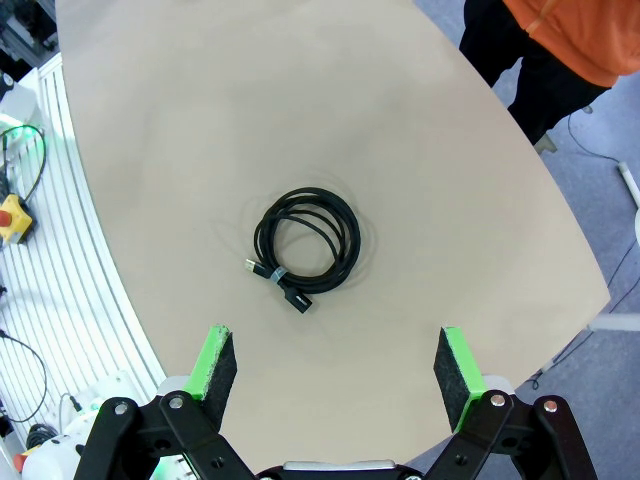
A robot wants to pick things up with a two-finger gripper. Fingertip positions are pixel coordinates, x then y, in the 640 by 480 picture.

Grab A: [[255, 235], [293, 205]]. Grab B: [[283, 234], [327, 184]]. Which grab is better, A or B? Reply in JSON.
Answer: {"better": "B", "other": "too_narrow"}

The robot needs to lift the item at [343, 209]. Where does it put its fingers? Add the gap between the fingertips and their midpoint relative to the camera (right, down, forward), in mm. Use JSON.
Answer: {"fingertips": [[311, 243], [363, 222]], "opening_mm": 67, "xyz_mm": [20, -18, 443]}

